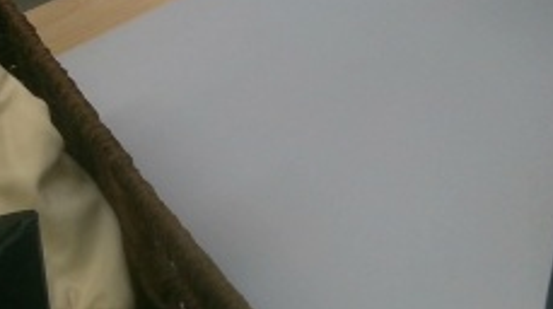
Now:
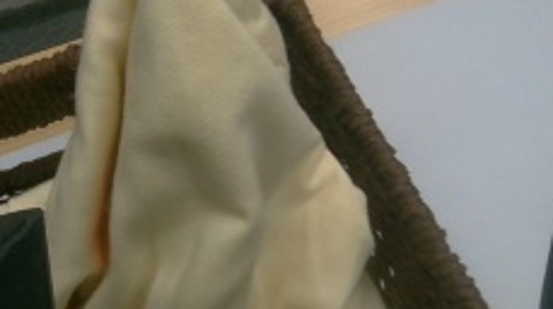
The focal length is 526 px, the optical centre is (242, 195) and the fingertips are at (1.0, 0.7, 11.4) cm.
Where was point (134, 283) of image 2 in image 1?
out of view
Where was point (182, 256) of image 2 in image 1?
out of view
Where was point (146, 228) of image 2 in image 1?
out of view
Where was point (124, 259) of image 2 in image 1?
out of view
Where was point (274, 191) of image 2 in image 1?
out of view
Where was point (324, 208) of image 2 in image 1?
[12, 114]
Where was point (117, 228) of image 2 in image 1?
out of view
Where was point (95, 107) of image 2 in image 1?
out of view
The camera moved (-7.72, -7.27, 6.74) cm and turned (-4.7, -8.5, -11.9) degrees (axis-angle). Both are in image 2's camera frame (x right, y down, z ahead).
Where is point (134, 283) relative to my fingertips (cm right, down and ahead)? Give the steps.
Same point in image 1: out of view, so can't triangulate
Depth by eye ≈ 13.0 cm
Right of the camera = (x − centre x) × depth / focal length = (134 − 242) × 13.0 / 526 = -2.7 cm
Down from the camera = (y − centre y) × depth / focal length = (283 − 195) × 13.0 / 526 = 2.2 cm
From the fingertips = (right, down, depth) − fingertips = (-2.7, 2.2, 13.0) − (1.0, 0.7, 11.4) = (-3.7, 1.5, 1.6) cm
Between the fingers? no
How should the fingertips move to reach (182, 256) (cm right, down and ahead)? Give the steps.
Same point in image 1: out of view, so can't triangulate
Depth by eye ≈ 12.4 cm
Right of the camera = (x − centre x) × depth / focal length = (182 − 242) × 12.4 / 526 = -1.4 cm
Down from the camera = (y − centre y) × depth / focal length = (256 − 195) × 12.4 / 526 = 1.4 cm
From the fingertips = (right, down, depth) − fingertips = (-1.4, 1.4, 12.4) − (1.0, 0.7, 11.4) = (-2.4, 0.7, 1.0) cm
Between the fingers? maybe
